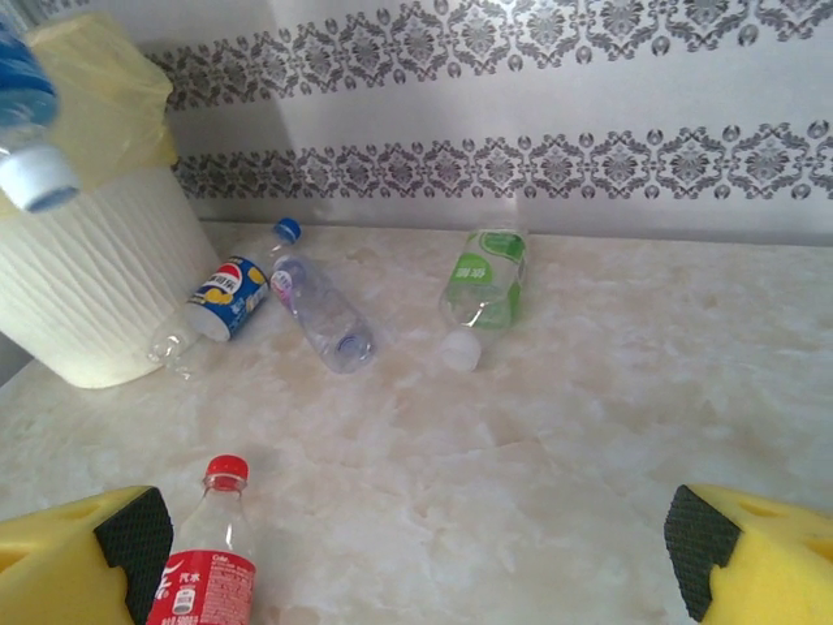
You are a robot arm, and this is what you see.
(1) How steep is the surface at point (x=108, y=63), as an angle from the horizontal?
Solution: 54°.
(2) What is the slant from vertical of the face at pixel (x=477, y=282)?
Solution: 78°.
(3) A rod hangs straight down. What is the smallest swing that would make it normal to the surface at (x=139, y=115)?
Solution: 70°.
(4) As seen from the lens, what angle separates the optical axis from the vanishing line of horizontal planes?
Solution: 41°.
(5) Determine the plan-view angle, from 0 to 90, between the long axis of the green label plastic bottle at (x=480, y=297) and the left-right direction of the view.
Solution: 67°.
